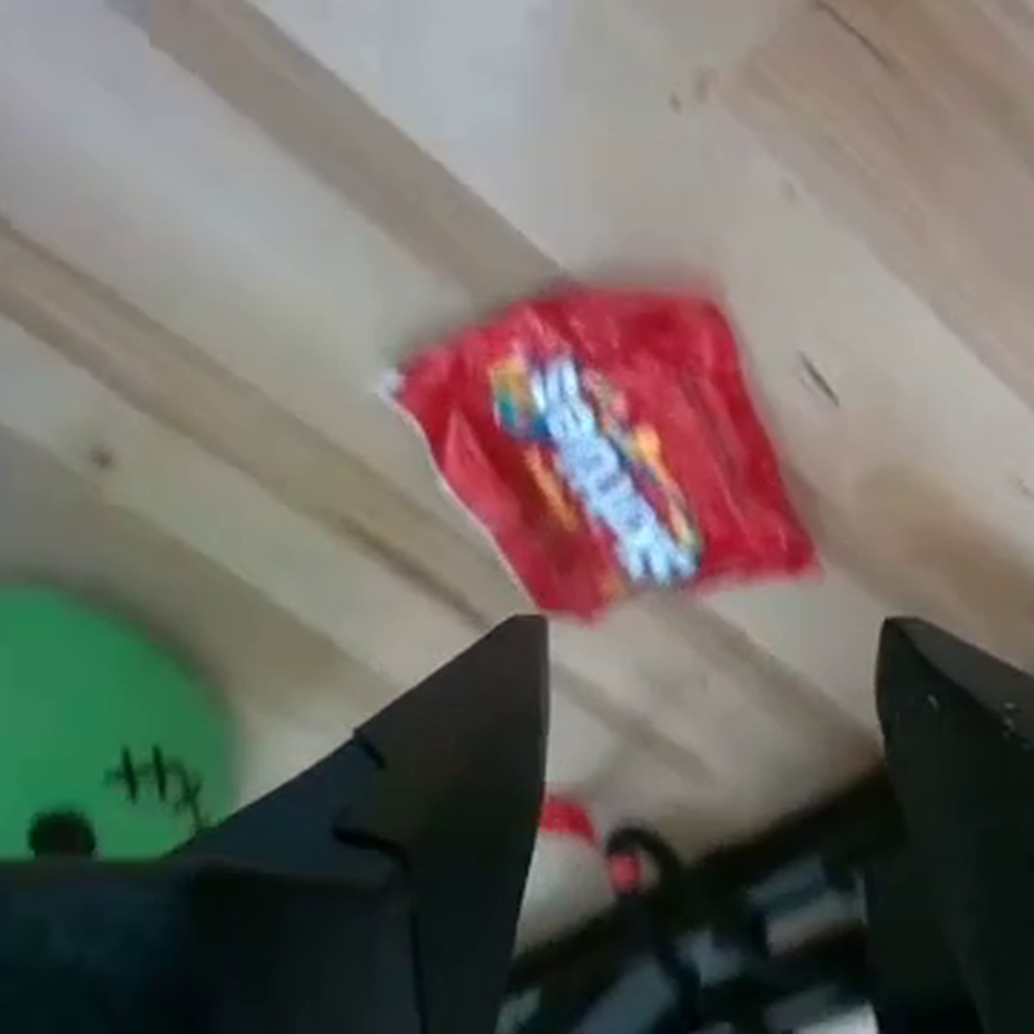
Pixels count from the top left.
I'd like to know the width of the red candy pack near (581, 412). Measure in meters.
It measures about 0.069m.
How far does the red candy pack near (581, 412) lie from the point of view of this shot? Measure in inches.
It's 7.7in away.
